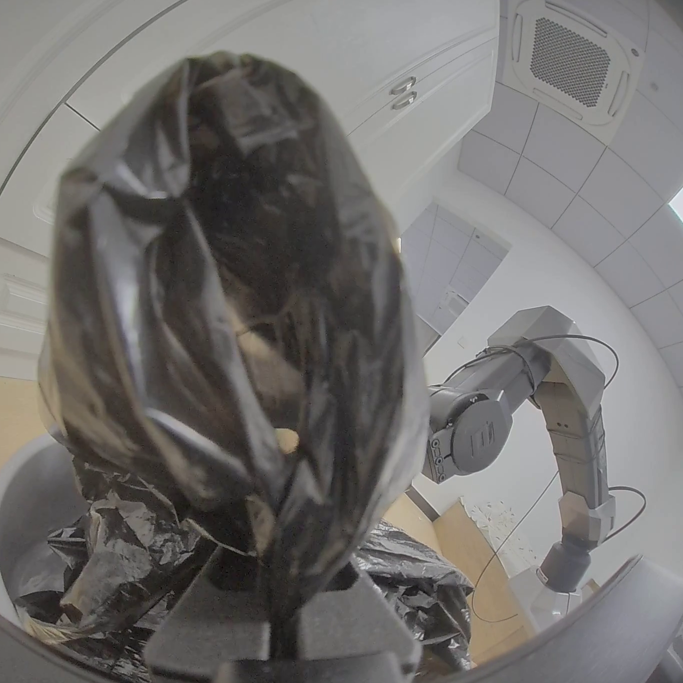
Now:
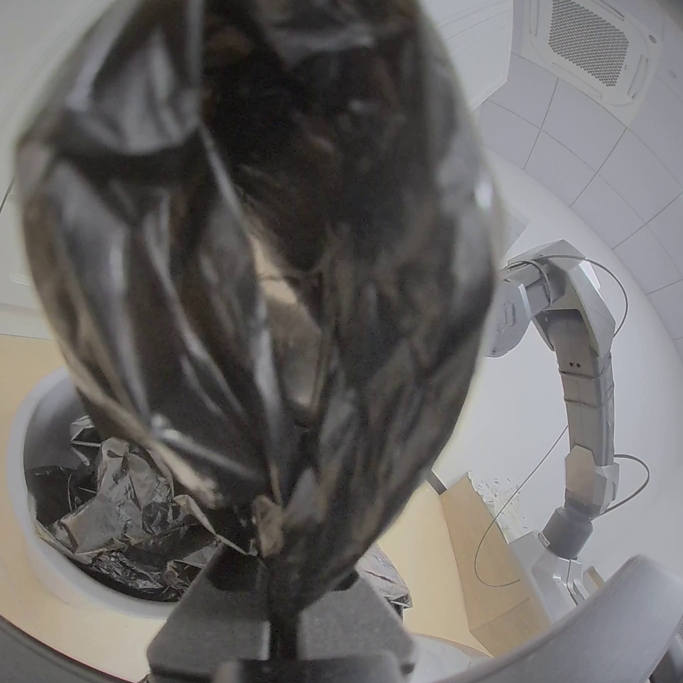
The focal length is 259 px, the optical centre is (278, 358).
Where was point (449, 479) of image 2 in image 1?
[441, 505]
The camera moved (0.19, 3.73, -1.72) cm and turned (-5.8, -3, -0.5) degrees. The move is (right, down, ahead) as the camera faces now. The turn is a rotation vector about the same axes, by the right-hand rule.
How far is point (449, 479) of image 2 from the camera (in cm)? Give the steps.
Same point in image 1: (441, 505)
Lens distortion: too large to triangulate
Depth by eye: about 187.6 cm
